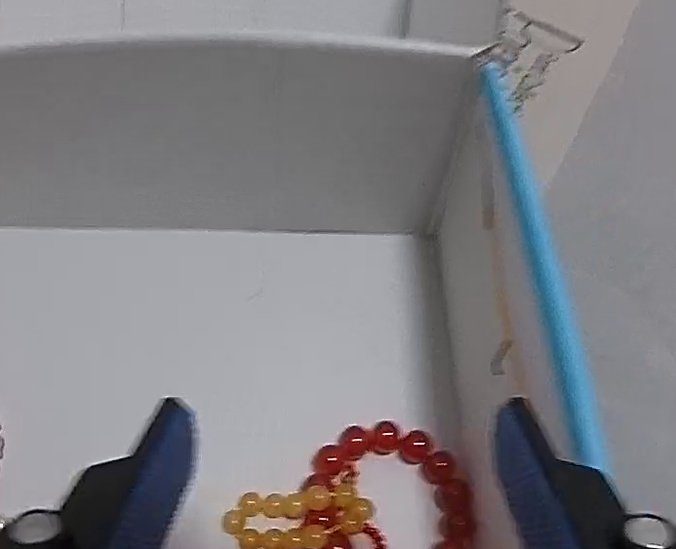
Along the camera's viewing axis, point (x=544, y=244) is 7.1 in out.
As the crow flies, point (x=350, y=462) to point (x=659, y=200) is 10.9 in.
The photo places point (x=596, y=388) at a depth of 11.0 in.
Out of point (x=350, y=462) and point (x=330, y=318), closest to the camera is point (x=350, y=462).
